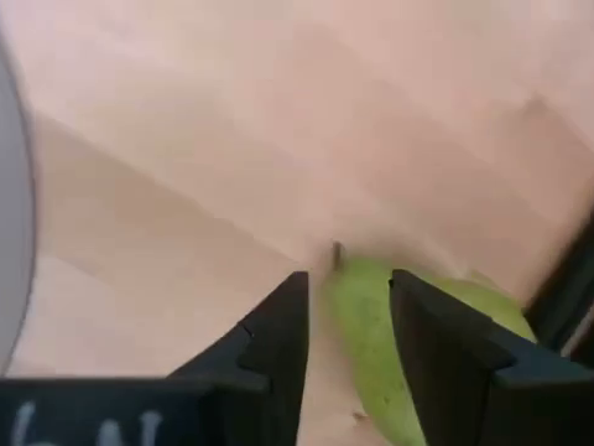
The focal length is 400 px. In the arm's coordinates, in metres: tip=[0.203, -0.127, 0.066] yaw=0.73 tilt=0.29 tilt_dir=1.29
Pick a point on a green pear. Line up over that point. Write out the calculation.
Green pear: at (363, 335)
Going straight down, the gripper lands at: (291, 225)
Error right in the image ≈ 0.028 m
Error up in the image ≈ -0.047 m
Image right, in the arm's axes = (cos(yaw), sin(yaw)) = (cos(0.73), sin(0.73)) = (0.745, 0.667)
Image up, in the arm's axes = (-sin(yaw), cos(yaw)) = (-0.667, 0.745)
Move = error right × image right + error up × image up = 0.028 × (0.745, 0.667) + (-0.047) × (-0.667, 0.745) = (0.052, -0.016) m
Goal = tip + move = (0.203, -0.127) + (0.052, -0.016) = (0.255, -0.143) m
Length of the move = √(0.052² + (-0.016)²) = 0.054 m
Lined up before the move (within 0.02 m)? 0.054 ≥ 0.02, so no
